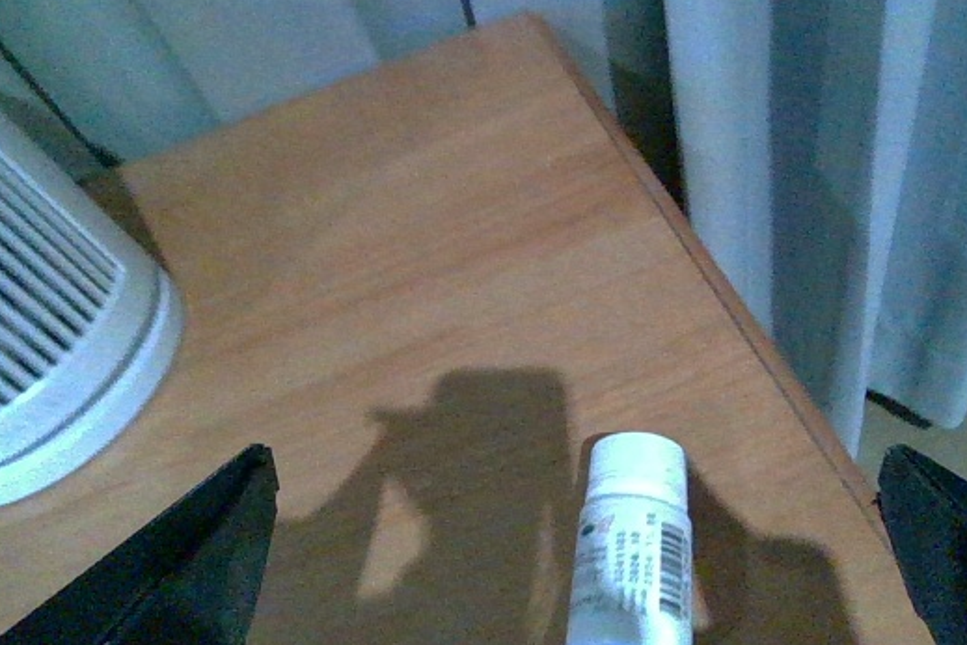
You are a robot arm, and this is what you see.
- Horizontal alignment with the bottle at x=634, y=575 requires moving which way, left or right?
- right
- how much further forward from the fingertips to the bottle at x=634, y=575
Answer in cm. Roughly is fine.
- 5 cm
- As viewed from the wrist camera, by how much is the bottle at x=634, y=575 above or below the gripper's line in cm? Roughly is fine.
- down by 7 cm
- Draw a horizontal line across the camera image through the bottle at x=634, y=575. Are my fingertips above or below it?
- above
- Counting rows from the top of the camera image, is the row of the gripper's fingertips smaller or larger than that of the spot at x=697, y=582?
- smaller
